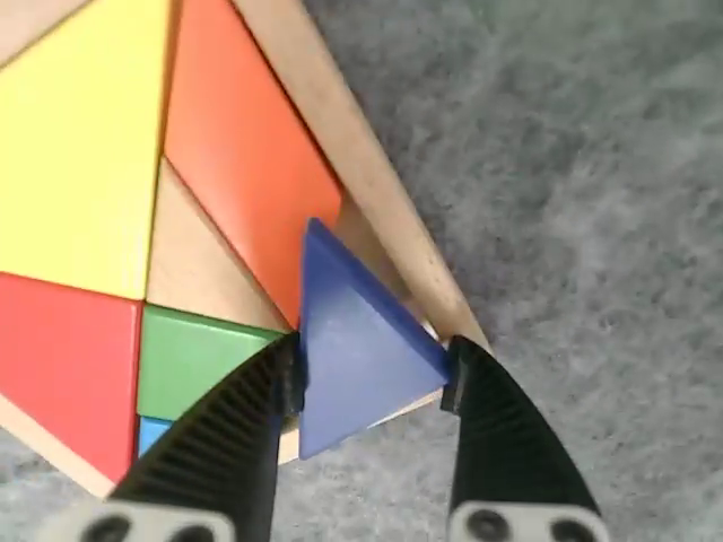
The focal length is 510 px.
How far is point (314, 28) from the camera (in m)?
0.089
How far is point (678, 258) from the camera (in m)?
0.120
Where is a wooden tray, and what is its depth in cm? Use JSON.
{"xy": [379, 192], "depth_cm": 10.2}
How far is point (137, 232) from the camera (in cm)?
10.4
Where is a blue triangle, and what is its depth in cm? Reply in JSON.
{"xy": [351, 340], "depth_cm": 10.9}
